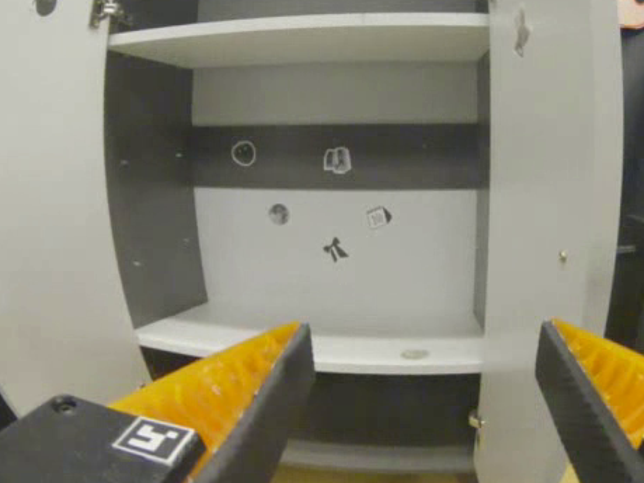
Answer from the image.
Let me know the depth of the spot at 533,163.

About 188 millimeters from the camera.

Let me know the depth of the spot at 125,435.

About 77 millimeters from the camera.

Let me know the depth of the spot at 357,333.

About 510 millimeters from the camera.

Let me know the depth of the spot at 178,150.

About 536 millimeters from the camera.

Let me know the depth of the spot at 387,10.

About 454 millimeters from the camera.

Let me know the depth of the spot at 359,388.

About 517 millimeters from the camera.

